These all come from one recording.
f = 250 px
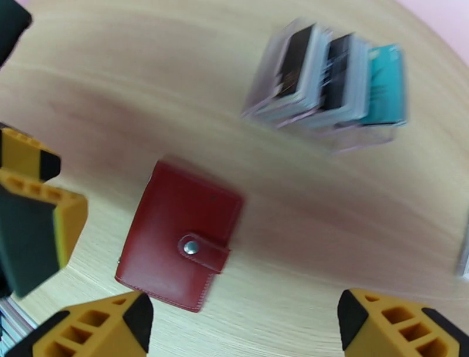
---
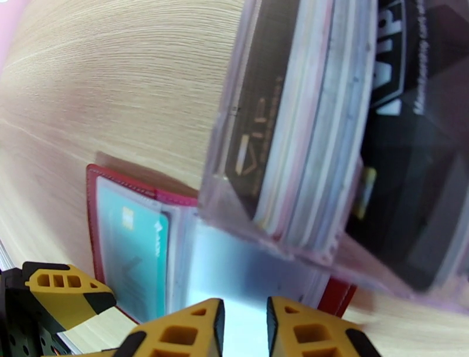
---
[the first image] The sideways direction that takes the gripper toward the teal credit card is right.
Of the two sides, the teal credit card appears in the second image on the left.
